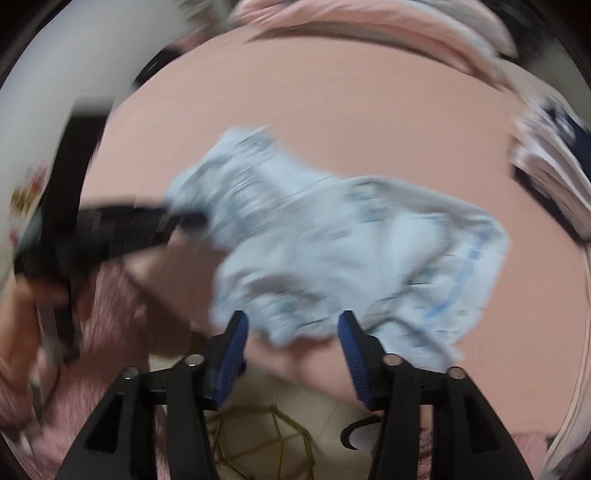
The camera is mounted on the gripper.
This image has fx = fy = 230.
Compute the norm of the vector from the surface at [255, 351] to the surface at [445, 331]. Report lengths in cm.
18.4
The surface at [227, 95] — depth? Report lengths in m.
0.406
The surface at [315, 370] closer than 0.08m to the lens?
no
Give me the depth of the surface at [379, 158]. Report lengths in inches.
10.6
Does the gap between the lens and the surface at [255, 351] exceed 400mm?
no
